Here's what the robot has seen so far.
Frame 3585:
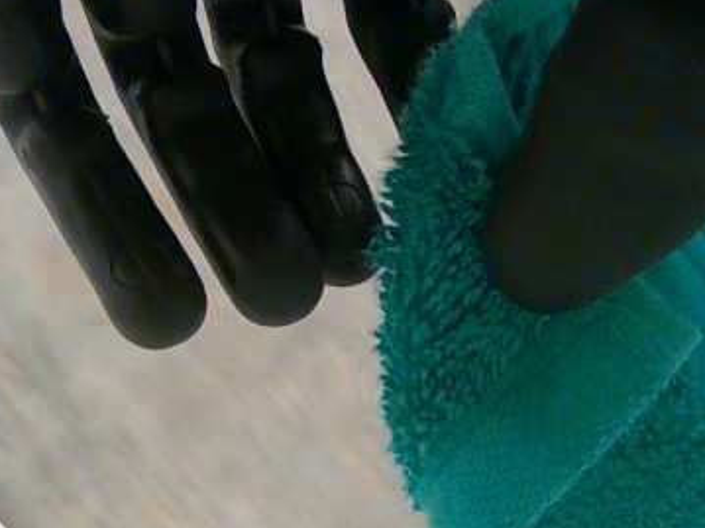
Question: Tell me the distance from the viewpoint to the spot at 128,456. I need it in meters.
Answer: 0.635

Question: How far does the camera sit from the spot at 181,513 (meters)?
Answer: 0.641

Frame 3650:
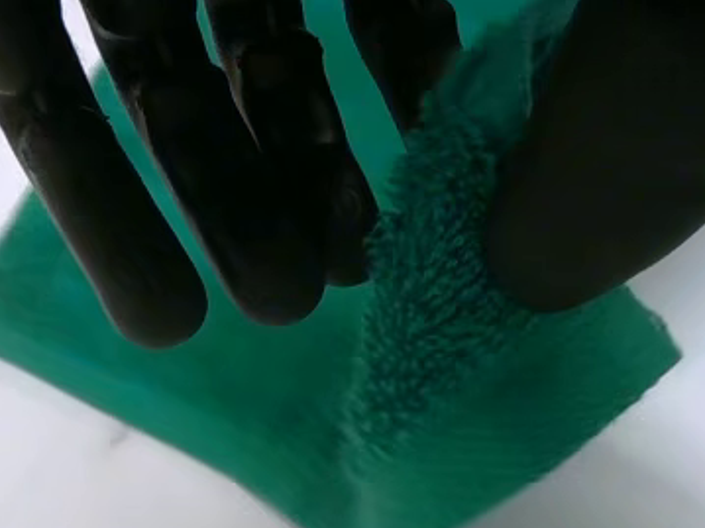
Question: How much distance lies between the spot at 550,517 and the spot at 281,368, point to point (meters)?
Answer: 0.114

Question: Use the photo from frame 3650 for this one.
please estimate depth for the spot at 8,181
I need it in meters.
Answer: 0.417

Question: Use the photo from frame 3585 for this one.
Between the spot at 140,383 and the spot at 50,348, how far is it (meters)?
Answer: 0.077

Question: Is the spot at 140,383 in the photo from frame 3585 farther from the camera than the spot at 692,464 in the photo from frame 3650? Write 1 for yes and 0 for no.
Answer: 1

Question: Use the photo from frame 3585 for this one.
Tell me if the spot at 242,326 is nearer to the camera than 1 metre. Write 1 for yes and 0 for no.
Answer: 1

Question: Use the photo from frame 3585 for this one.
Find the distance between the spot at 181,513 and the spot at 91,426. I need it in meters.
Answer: 0.105

